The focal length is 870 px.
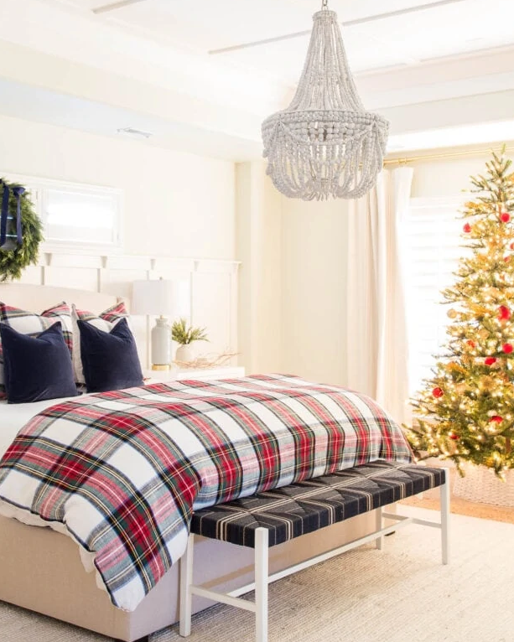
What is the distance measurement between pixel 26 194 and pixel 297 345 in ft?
9.25

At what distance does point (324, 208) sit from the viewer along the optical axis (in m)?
7.11

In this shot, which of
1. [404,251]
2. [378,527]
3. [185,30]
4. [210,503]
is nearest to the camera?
[210,503]

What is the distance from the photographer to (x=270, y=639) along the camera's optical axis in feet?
10.3

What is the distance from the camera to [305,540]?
3.79 m

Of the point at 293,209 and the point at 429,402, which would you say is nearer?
the point at 429,402

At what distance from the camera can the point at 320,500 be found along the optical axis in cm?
331

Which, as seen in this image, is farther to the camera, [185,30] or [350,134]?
[185,30]

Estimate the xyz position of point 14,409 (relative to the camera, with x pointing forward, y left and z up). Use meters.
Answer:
(3.90, 1.09, -0.40)

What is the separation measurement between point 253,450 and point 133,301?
2748 mm

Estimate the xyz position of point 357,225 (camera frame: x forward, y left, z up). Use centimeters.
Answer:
(682, -79, 75)

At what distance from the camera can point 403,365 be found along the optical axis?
6631 millimetres

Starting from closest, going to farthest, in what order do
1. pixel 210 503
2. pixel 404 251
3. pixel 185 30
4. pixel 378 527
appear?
pixel 210 503 → pixel 378 527 → pixel 185 30 → pixel 404 251

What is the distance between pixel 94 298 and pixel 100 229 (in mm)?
580

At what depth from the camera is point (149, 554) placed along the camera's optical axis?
9.65 ft

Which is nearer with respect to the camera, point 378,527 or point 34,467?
point 34,467

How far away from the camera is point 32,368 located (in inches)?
166

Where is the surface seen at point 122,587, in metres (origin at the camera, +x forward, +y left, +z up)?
(2.86, 0.44, -0.88)

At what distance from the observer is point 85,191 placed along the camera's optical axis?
5795mm

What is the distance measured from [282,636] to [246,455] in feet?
2.24

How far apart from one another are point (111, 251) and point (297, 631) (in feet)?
11.2

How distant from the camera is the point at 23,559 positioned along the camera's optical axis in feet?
10.9

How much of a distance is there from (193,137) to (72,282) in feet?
4.29
